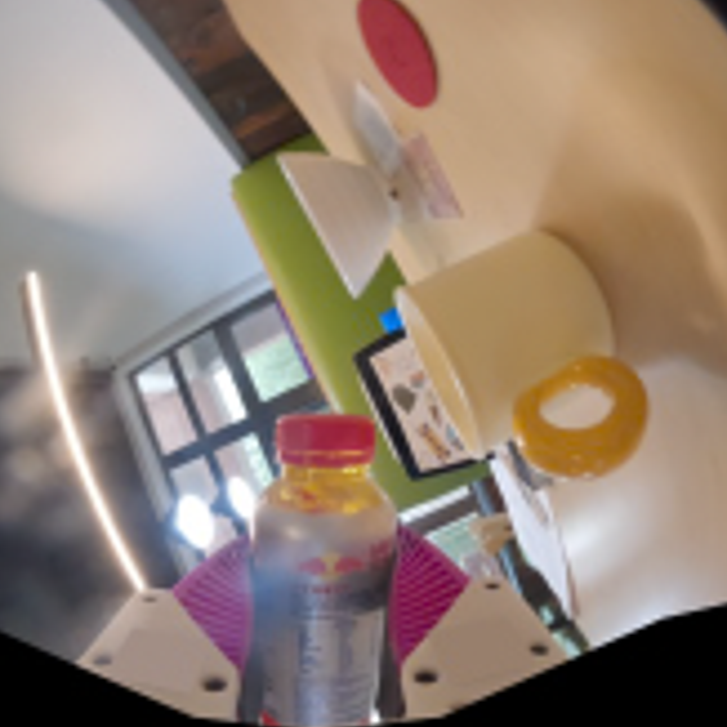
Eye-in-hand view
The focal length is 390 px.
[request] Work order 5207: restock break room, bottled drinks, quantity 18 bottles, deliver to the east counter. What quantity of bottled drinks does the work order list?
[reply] The work order lists 18 bottles.
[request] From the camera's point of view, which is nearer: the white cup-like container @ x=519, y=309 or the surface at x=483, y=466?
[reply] white cup-like container @ x=519, y=309
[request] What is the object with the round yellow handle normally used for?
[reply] Holding drinks
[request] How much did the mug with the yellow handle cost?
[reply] The photo doesn't show what the mug cost, so I can't tell.
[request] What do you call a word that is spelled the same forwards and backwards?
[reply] A word spelled the same forwards and backwards is called a palindrome.
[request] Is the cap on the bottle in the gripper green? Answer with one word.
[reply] No
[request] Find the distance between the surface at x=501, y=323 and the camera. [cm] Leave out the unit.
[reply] 14.3
